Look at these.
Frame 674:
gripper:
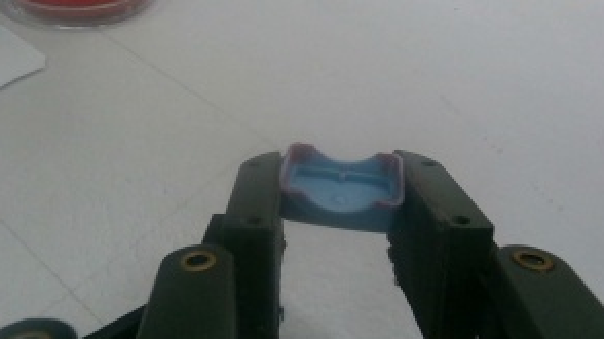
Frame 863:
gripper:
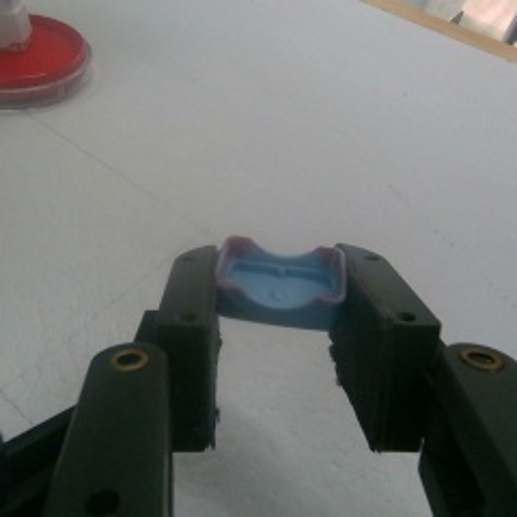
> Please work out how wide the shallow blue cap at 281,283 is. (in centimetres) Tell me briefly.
Around 1.3 centimeters across.
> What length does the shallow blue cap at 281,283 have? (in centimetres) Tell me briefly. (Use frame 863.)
Roughly 2.3 centimeters at its longest.
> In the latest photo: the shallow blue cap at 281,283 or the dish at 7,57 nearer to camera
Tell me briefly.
The shallow blue cap is closer to the camera.
